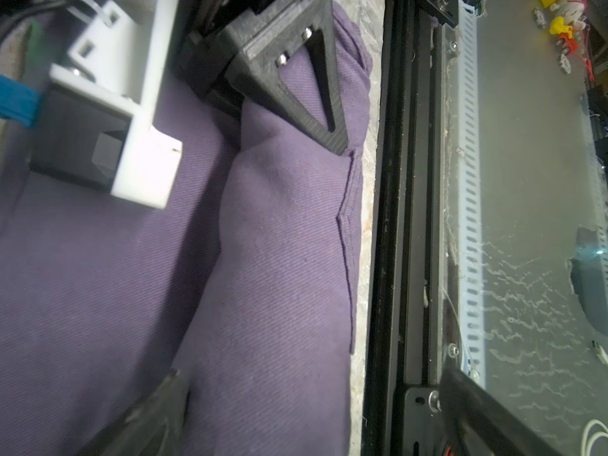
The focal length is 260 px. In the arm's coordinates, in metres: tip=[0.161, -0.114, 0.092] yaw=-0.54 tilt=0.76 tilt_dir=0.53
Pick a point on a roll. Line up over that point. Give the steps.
Roll: pixel (268, 256)
Spot straight below the gripper: (299, 363)
Offset right in the image ≈ -0.012 m
Offset up in the image ≈ 0.043 m
Image right, in the arm's axes = (cos(yaw), sin(yaw)) = (cos(-0.54), sin(-0.54)) = (0.858, -0.514)
Image up, in the arm's axes = (-sin(yaw), cos(yaw)) = (0.514, 0.858)
Move = offset right * image right + offset up * image up = -0.012 * (0.858, -0.514) + 0.043 * (0.514, 0.858) = (0.012, 0.043) m
Target = tip + move = (0.161, -0.114) + (0.012, 0.043) = (0.173, -0.071) m
Length of the move = sqrt(0.012^2 + 0.043^2) = 0.045 m
Lined up already (within 0.02 m)? 0.045 >= 0.02, so no
